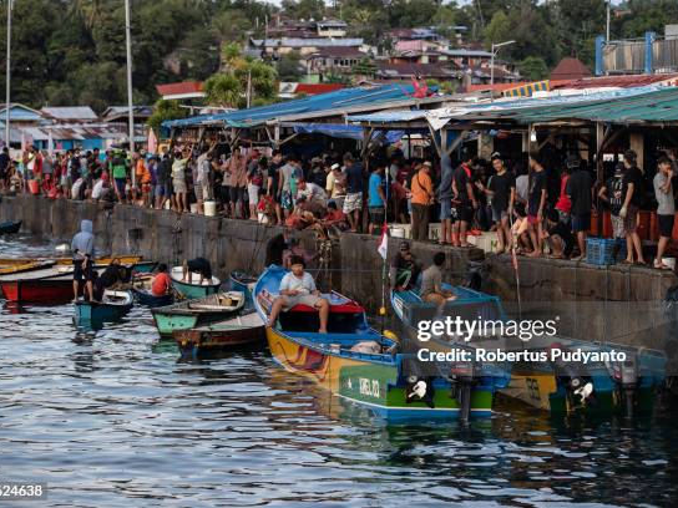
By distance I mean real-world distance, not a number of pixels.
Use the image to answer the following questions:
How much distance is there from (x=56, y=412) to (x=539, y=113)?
35.2 ft

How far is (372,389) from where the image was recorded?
2116 centimetres

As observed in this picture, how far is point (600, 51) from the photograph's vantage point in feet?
155

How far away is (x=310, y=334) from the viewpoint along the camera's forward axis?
2375 centimetres

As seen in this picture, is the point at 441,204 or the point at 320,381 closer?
the point at 320,381

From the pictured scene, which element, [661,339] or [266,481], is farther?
[661,339]

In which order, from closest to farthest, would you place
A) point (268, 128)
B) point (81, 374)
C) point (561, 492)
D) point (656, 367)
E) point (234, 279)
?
point (561, 492)
point (656, 367)
point (81, 374)
point (234, 279)
point (268, 128)

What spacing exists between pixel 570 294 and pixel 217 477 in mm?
8336

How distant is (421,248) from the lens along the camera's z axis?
2901cm

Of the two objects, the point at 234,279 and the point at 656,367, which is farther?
the point at 234,279

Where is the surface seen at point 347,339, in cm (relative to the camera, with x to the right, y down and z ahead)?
(13, 141, 2338)

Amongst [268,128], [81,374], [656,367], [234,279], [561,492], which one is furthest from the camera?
[268,128]

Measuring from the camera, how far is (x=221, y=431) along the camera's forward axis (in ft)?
68.6

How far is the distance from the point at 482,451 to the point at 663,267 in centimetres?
531

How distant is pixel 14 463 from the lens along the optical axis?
749 inches

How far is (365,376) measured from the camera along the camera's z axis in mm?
21267

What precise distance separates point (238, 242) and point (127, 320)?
20.1 feet

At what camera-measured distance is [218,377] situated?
83.0ft

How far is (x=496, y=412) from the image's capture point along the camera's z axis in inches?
842

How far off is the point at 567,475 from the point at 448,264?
1027cm

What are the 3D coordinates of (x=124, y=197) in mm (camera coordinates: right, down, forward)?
(-7551, -1992, 49818)

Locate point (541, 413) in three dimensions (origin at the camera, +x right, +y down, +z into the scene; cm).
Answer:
(304, 240, 2129)

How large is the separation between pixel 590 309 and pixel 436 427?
15.1ft
